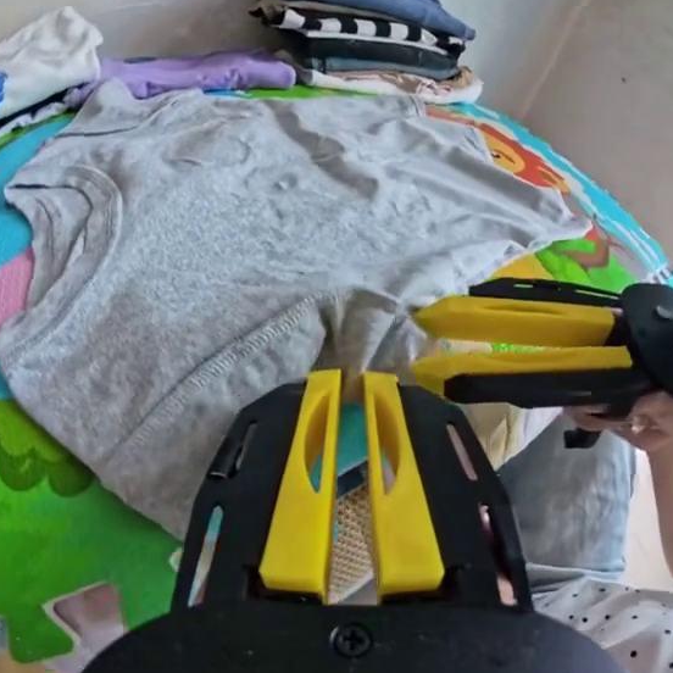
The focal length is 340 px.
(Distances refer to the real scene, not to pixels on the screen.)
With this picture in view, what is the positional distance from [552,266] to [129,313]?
0.524 m

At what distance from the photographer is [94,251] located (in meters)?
0.286

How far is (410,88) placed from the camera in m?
0.826

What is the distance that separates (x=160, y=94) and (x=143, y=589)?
82.9 cm

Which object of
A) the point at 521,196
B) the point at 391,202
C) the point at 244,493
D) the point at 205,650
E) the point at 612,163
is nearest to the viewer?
the point at 205,650

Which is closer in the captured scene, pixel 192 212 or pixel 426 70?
pixel 192 212

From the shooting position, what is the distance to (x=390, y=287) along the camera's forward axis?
32.4cm

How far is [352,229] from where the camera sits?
37.8 centimetres

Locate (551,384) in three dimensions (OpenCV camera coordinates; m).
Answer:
(0.089, 0.019, 0.124)

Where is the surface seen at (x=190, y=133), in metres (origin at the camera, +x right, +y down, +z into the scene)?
(-0.227, -0.314, 0.460)

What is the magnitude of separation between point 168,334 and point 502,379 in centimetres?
23.3

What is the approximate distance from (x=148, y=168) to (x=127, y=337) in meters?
0.281

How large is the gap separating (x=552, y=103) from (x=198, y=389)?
2.439 m

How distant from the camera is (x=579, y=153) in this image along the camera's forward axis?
157.4 centimetres

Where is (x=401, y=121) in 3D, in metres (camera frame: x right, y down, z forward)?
(0.128, -0.452, 0.638)

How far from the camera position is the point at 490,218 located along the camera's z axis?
0.459 meters

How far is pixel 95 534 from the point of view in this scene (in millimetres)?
172

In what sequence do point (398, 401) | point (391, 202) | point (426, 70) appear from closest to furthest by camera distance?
point (398, 401) → point (391, 202) → point (426, 70)

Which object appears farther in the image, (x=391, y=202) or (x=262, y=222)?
(x=391, y=202)

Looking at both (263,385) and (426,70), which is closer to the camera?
(263,385)

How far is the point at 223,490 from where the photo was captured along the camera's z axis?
7.5cm

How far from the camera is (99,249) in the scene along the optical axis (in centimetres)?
28.8

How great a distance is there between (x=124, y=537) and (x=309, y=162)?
0.477 meters
